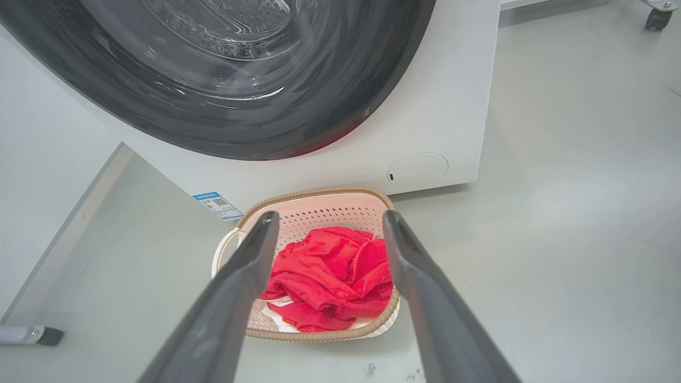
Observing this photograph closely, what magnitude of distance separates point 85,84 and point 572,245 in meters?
0.79

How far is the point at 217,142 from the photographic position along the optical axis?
428 millimetres

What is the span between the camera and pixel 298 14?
34.2 cm

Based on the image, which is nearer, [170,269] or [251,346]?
[251,346]

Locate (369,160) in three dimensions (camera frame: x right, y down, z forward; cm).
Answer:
(5.4, -5.7, 49.3)

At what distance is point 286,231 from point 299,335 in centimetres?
23.2

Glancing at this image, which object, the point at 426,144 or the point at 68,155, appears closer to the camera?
the point at 426,144

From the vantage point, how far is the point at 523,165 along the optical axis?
0.56 m

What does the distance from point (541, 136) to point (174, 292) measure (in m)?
0.96

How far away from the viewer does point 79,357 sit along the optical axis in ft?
2.01

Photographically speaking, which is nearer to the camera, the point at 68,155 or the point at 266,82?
the point at 266,82

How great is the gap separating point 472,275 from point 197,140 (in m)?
0.51

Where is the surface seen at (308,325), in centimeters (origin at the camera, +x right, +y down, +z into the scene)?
(-4.9, 20.5, 38.9)

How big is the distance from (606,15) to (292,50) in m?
1.04

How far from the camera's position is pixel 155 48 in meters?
0.37

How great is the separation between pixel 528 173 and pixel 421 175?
23.0 centimetres

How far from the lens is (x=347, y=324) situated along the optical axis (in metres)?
0.39

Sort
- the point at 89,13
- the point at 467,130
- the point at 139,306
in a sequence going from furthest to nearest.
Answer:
the point at 139,306 > the point at 467,130 > the point at 89,13

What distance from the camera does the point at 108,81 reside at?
37.2 centimetres

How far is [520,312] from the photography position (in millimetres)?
388

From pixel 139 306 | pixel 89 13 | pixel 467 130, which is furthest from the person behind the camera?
pixel 139 306

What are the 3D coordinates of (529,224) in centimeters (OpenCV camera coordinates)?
(34.6, 6.0, 47.4)

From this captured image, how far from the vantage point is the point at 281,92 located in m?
0.38
